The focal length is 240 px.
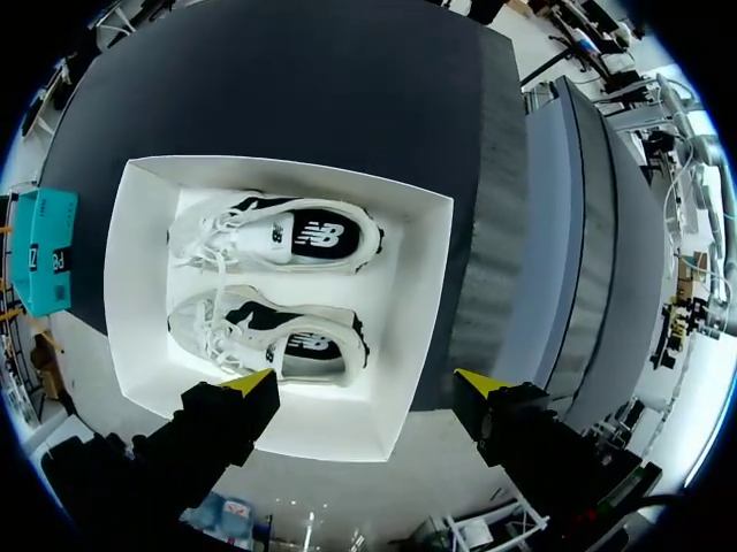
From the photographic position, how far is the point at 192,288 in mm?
311

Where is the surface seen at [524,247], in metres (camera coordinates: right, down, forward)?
(0.298, -0.065, 0.387)

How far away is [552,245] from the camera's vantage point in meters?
0.440

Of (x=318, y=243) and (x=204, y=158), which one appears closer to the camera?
(x=204, y=158)

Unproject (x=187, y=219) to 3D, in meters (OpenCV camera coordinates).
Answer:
(-0.233, -0.082, 0.246)

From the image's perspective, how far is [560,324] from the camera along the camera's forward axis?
48.0 centimetres

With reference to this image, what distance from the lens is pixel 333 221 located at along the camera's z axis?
11.43 inches

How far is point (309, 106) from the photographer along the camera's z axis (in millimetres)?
305

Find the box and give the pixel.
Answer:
(139, 276)

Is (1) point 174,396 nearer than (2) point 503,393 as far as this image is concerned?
No

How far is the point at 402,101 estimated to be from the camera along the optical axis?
32.5 cm

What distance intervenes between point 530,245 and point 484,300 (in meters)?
0.184

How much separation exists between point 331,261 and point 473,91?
443 millimetres

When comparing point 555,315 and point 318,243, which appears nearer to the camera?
point 318,243

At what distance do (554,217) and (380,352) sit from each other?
48.0 centimetres

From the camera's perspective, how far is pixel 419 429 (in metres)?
0.402

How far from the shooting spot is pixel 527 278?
457 mm

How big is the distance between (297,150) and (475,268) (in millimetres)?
337
